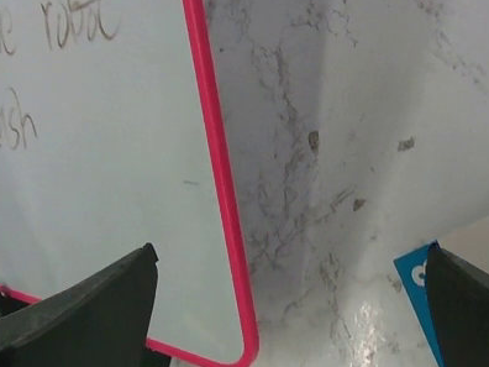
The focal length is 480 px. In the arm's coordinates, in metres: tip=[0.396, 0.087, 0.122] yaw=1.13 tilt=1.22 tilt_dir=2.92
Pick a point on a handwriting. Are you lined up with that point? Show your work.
Handwriting: at (78, 17)
Spot straight below the gripper: (401, 289)
Error right in the picture ~ -0.098 m
Error up in the picture ~ 0.113 m
Picture right, in the arm's axes = (cos(yaw), sin(yaw)) = (cos(1.13), sin(1.13)) = (0.427, 0.904)
Picture up, in the arm's axes = (-sin(yaw), cos(yaw)) = (-0.904, 0.427)
Move = error right * picture right + error up * picture up = -0.098 * (0.427, 0.904) + 0.113 * (-0.904, 0.427) = (-0.144, -0.040) m
Target = tip + move = (0.396, 0.087) + (-0.144, -0.040) = (0.252, 0.047) m
Distance to move = sqrt((-0.144)**2 + (-0.040)**2) = 0.149 m
Lined up (within 0.02 m)? 0.149 >= 0.02, so no
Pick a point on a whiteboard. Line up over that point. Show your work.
Whiteboard: at (64, 136)
Spot straight below the gripper: (401, 289)
Error right in the picture ~ -0.141 m
Error up in the picture ~ 0.078 m
Picture right, in the arm's axes = (cos(yaw), sin(yaw)) = (cos(1.13), sin(1.13)) = (0.427, 0.904)
Picture up, in the arm's axes = (-sin(yaw), cos(yaw)) = (-0.904, 0.427)
Move = error right * picture right + error up * picture up = -0.141 * (0.427, 0.904) + 0.078 * (-0.904, 0.427) = (-0.131, -0.094) m
Target = tip + move = (0.396, 0.087) + (-0.131, -0.094) = (0.265, -0.007) m
Distance to move = sqrt((-0.131)**2 + (-0.094)**2) = 0.161 m
Lined up already (within 0.02 m)? 0.161 >= 0.02, so no
